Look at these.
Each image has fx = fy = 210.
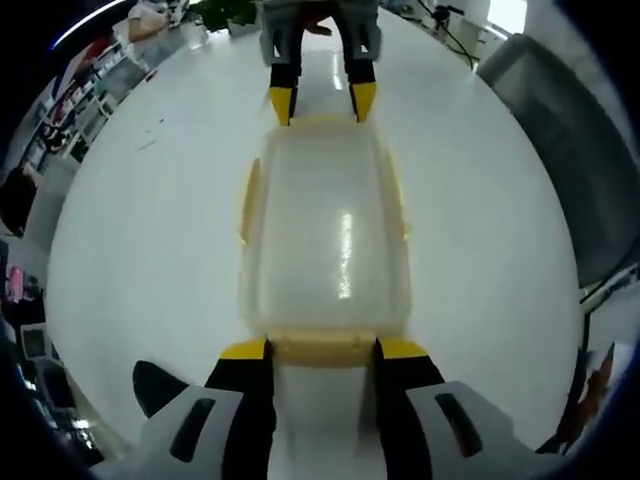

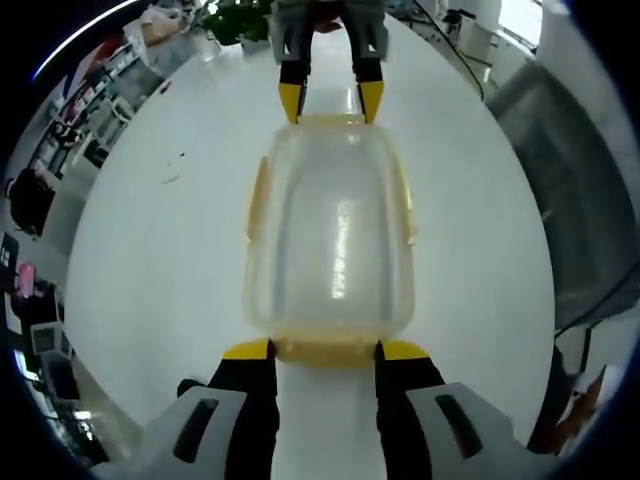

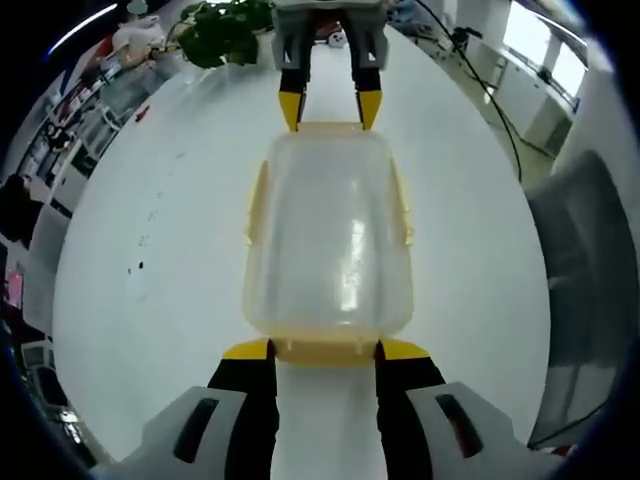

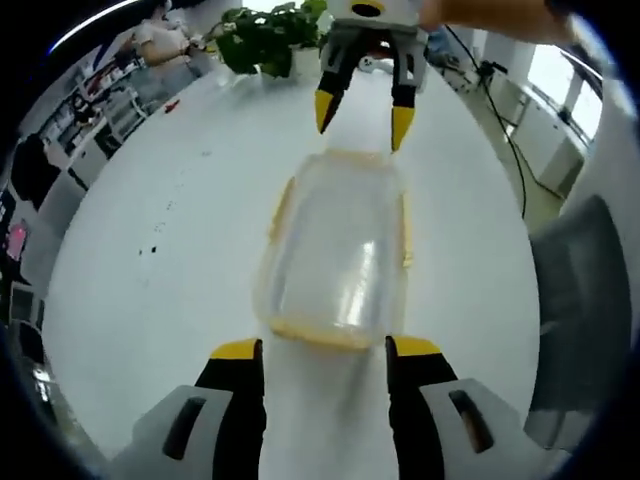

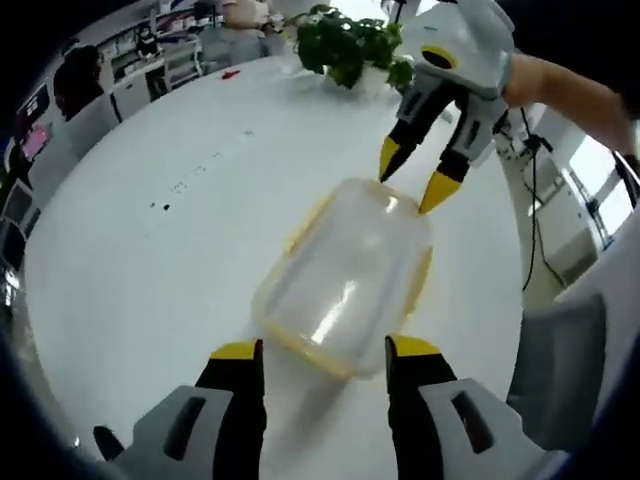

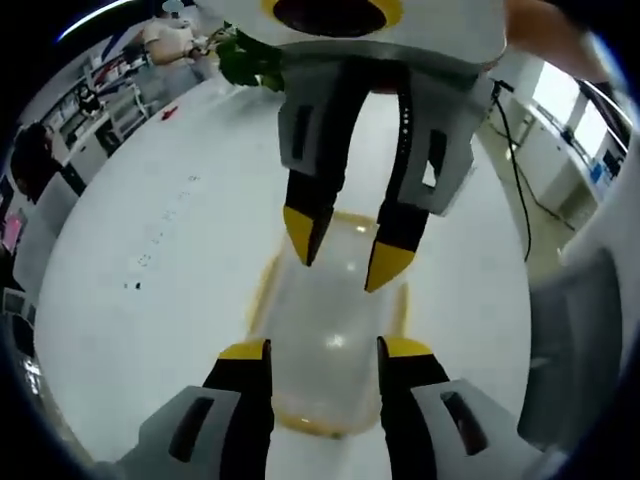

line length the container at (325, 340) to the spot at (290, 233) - 125 mm.
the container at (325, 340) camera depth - 199 mm.
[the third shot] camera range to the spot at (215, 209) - 240 mm.
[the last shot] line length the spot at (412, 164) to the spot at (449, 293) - 211 mm.
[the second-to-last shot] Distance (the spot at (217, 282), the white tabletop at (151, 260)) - 106 mm.
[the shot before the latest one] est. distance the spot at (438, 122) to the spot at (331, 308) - 669 mm.
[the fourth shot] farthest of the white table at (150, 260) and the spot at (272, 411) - The white table at (150, 260).
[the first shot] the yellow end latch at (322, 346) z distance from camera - 112 mm.
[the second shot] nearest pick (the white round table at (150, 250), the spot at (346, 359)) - The spot at (346, 359).
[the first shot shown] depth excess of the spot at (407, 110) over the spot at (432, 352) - 75 mm.
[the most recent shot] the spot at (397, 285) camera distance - 231 mm.
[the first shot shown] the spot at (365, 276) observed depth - 136 mm.
